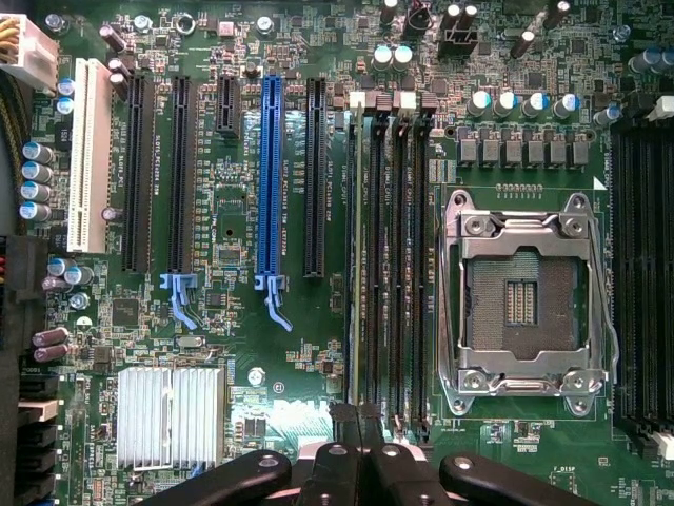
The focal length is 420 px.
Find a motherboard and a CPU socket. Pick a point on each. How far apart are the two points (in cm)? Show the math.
Motherboard: at (298, 208), depth ≈ 19.3 cm
CPU socket: at (524, 322), depth ≈ 18.9 cm
Difference across the image ≈ 11.6 cm
Depth difference = 19.3 - 18.9 = 0.4 cm
Distance = sqrt(difference across the image^2 + depth difference^2) = sqrt(11.6^2 + 0.4^2) = 11.6 cm
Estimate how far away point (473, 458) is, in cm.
9.1
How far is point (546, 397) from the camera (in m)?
0.19
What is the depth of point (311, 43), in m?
0.20
